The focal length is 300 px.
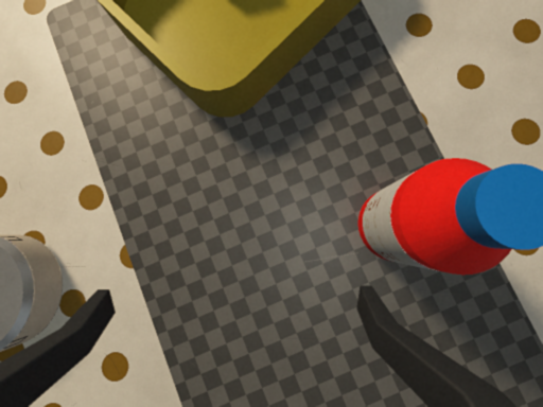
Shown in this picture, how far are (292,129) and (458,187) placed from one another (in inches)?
5.61

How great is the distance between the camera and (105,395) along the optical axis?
226mm

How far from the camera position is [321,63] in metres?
0.25

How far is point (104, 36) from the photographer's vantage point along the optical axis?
26.0cm

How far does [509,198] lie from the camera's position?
0.343 feet

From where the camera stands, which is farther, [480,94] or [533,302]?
[480,94]

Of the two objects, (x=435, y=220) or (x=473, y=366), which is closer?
(x=435, y=220)

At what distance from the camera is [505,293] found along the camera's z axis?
0.22 metres

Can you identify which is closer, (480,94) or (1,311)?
(1,311)

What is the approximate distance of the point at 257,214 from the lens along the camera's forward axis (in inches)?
9.21

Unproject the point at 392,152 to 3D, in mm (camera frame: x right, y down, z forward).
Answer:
(94, -40, 234)

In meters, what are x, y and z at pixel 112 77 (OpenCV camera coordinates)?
(-0.134, -0.106, 0.255)

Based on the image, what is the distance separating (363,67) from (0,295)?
0.31 meters

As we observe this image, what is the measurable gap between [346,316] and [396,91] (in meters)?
0.18

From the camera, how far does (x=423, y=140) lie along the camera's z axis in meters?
0.23

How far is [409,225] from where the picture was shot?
13.8 centimetres

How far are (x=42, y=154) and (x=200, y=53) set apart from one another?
0.516ft

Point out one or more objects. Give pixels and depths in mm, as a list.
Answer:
- bottle [455,216]: 120 mm
